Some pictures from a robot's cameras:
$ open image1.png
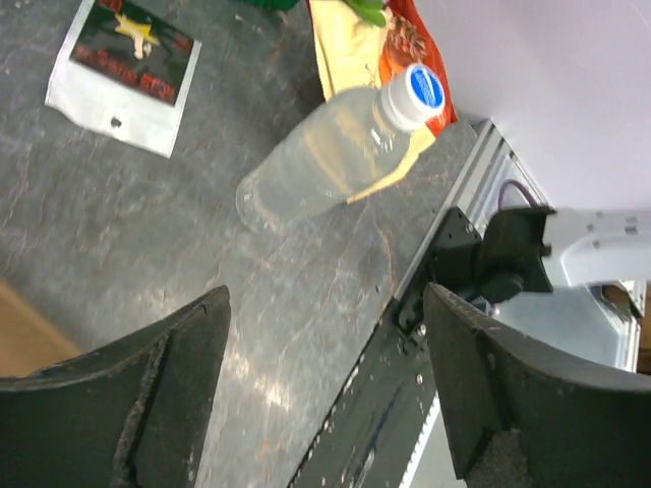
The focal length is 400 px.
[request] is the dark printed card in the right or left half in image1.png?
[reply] left
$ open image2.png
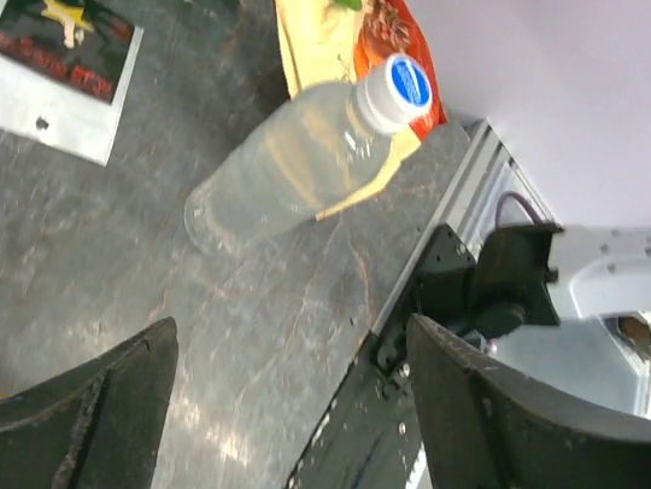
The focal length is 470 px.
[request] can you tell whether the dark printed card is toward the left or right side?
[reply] left
